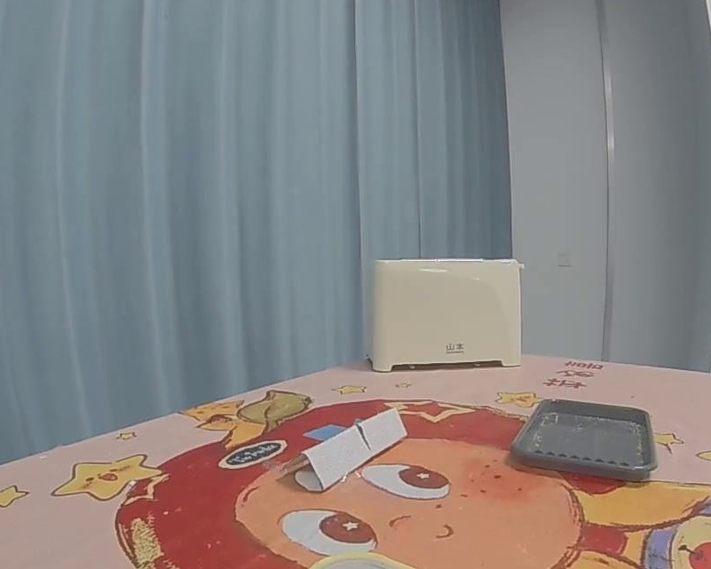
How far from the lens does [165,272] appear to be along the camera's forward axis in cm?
102.4

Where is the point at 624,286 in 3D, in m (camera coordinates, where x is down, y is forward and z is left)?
(-0.042, 2.543, -1.605)

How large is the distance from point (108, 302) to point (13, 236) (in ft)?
0.78

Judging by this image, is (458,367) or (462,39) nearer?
(458,367)

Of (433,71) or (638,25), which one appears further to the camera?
(638,25)

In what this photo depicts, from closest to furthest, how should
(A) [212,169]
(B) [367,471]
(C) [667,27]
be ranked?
(B) [367,471], (A) [212,169], (C) [667,27]

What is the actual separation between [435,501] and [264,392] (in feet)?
1.08

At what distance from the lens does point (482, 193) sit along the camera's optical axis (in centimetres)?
253.0

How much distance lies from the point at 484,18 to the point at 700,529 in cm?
308.6

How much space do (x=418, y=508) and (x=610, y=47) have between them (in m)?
3.17

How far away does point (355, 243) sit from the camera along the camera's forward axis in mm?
1593

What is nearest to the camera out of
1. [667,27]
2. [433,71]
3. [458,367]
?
[458,367]

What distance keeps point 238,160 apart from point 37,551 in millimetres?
1141

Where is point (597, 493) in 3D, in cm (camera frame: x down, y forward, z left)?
(13.2, 25.8, -16.1)

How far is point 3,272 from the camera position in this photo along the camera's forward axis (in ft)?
2.44

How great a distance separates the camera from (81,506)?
259mm

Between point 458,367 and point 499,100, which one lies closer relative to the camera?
point 458,367

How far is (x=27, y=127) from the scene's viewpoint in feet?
2.57

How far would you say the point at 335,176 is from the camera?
1.51 metres

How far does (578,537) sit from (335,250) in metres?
1.34

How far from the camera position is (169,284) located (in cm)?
103.7

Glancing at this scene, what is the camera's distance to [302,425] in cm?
42.4

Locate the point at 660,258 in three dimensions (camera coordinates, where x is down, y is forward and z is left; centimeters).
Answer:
(-21.6, 241.0, -176.5)
